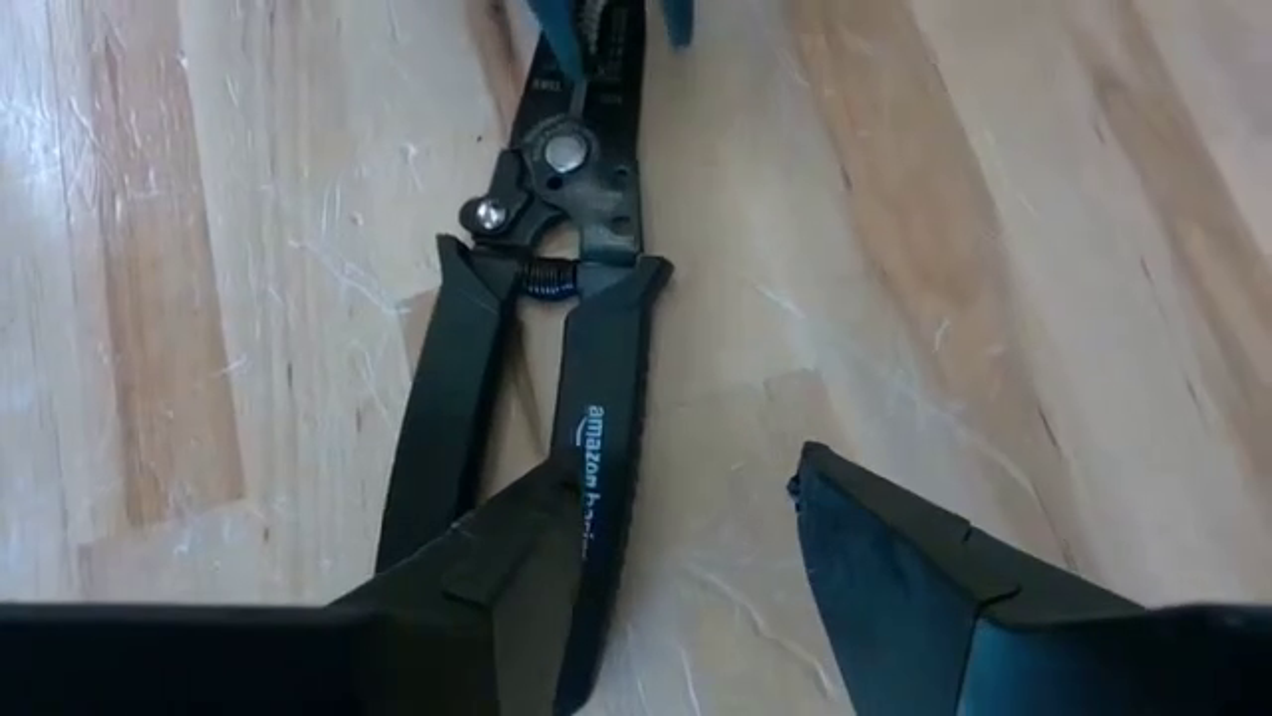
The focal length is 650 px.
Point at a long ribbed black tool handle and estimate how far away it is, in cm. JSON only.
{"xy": [434, 478], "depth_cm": 13.2}
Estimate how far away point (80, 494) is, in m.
0.151
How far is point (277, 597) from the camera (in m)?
0.141
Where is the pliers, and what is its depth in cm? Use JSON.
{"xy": [567, 168], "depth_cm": 14.2}
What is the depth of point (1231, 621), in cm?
3.7
